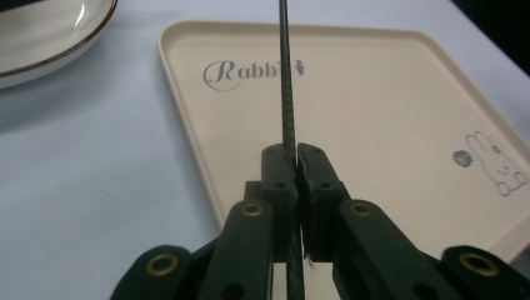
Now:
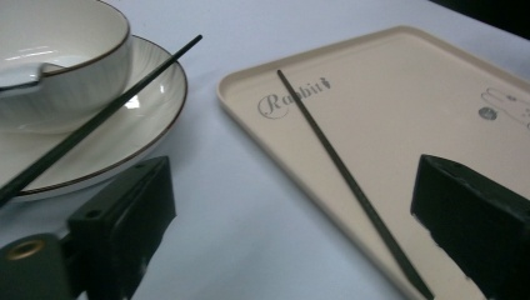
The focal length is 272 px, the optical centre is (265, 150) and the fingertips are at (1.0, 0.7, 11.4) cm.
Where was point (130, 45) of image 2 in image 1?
out of view
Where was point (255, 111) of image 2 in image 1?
[198, 75]
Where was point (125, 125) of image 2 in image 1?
[22, 39]
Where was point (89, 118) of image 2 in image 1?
out of view
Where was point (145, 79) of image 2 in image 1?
out of view
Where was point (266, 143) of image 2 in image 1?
[188, 115]
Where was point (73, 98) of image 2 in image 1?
out of view
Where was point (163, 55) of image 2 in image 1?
out of view
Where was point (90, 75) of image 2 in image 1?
out of view
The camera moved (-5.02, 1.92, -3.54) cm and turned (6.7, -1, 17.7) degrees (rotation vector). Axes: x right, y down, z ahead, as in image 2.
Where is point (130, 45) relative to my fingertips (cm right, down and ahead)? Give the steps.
Match in image 1: out of view, so can't triangulate
Estimated depth ≈ 18.1 cm
Right of the camera = (x - centre x) · depth / focal length = (130 - 265) · 18.1 / 272 = -9.0 cm
Down from the camera = (y - centre y) · depth / focal length = (45 - 150) · 18.1 / 272 = -7.0 cm
From the fingertips = (right, down, depth) - fingertips = (-9.0, -7.0, 18.1) - (1.0, 0.7, 11.4) = (-10.0, -7.7, 6.7) cm
Between the fingers? no
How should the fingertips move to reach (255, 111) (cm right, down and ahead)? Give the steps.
Match in image 1: (198, 75)
Lens distortion: small
Without the rotation = (198, 75) rotated by (-6.7, 1, -17.7) degrees = (190, 130)
Disparity in x = 190 - 255 = -65 px
Pixels from centre = 190 - 265 = -75 px
Depth = (focal length · move right - pixels from centre · move ahead) / disparity = (272 · (-5.02) - (-75) · (-3.54)) / (-65) = (-1365.44 - 265.5) / (-65) = -1630.94 / (-65) = 25.1 cm
Right of the camera = (x - centre x) · depth / focal length = (255 - 265) · 25.1 / 272 = -0.9 cm
Down from the camera = (y - centre y) · depth / focal length = (111 - 150) · 25.1 / 272 = -3.6 cm
From the fingertips = (right, down, depth) - fingertips = (-0.9, -3.6, 25.1) - (1.0, 0.7, 11.4) = (-1.9, -4.3, 13.7) cm
Between the fingers? no
